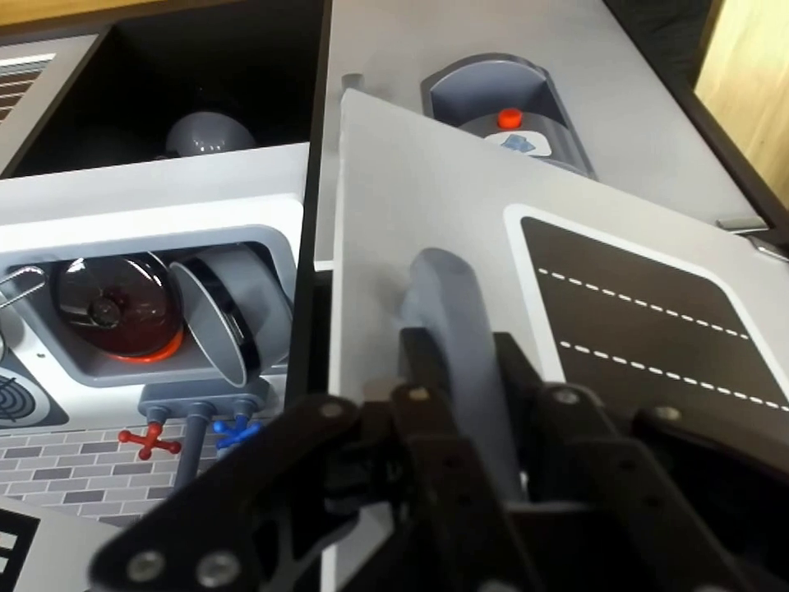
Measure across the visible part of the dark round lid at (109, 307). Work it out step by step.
Actual span: about 11.0 cm
Endpoints: (58, 312), (180, 302)
Span in the image = sqrt((180 - 58)^2 + (312 - 302)^2) = 122 px
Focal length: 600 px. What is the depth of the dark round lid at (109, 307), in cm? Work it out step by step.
Depth = focal length * actual span / span in the image = 600 * 11.0 / 122 = 54.1 cm
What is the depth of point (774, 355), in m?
0.269
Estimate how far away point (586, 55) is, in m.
0.553
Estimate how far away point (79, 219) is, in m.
0.468
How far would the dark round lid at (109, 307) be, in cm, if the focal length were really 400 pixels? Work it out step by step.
Depth = focal length * actual span / span in the image = 400 * 11.0 / 122 = 36.1 cm
